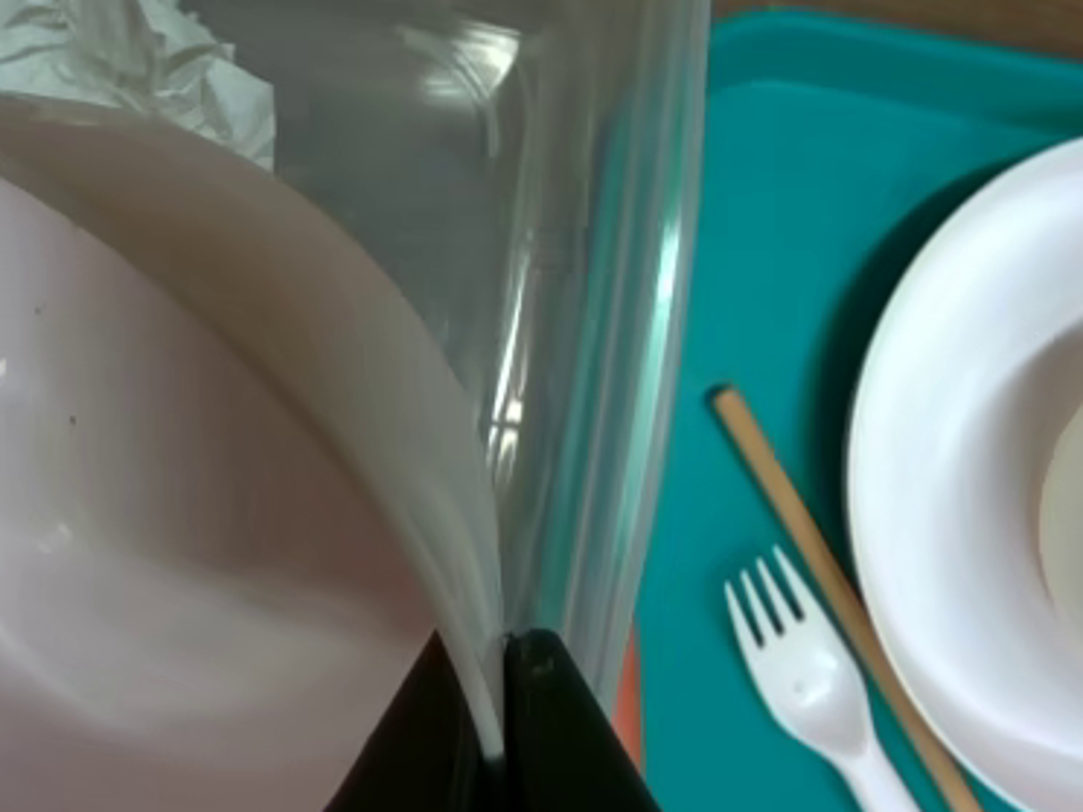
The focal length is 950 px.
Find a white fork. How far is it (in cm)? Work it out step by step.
Location: (802, 667)
Endpoints: (796, 734), (865, 697)
Apparent size = sqrt((865 - 796)**2 + (734 - 697)**2) = 78 px
Real size ~ 2.0 cm
Depth = focal length * real size / apparent size = 950 * 2.0 / 78 = 24.4 cm
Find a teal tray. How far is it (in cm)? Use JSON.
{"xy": [874, 117], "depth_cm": 25.9}
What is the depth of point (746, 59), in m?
0.249
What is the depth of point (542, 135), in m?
0.247
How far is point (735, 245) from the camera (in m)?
0.252
